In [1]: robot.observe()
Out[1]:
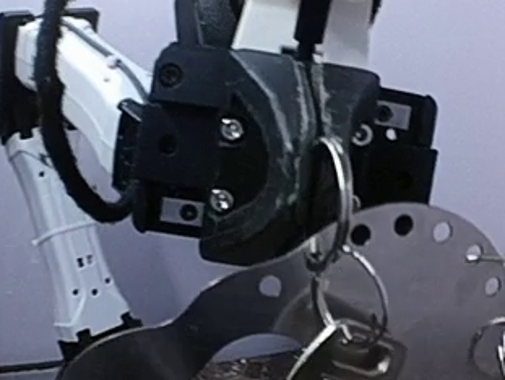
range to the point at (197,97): 17.6cm
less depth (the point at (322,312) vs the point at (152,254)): the point at (322,312)
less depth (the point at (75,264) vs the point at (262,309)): the point at (262,309)
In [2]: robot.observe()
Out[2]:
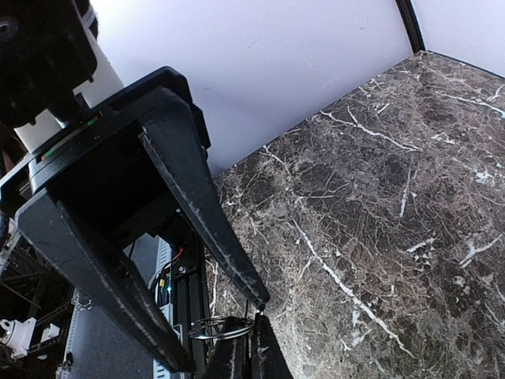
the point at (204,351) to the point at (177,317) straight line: 9.7cm
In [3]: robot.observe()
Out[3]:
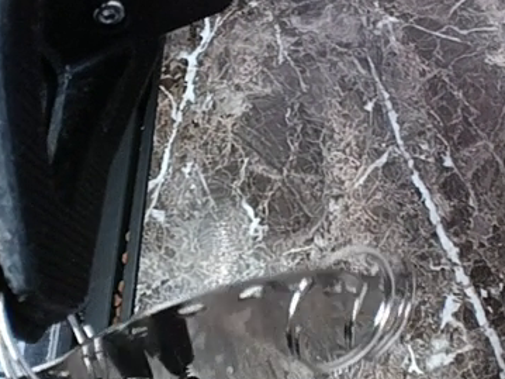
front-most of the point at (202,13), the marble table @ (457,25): the point at (202,13)
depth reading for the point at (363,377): 25.7cm
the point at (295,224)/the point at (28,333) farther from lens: the point at (295,224)
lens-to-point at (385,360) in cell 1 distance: 9.9cm
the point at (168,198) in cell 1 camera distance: 19.3cm
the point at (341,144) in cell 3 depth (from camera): 33.1cm
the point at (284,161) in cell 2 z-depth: 55.5cm
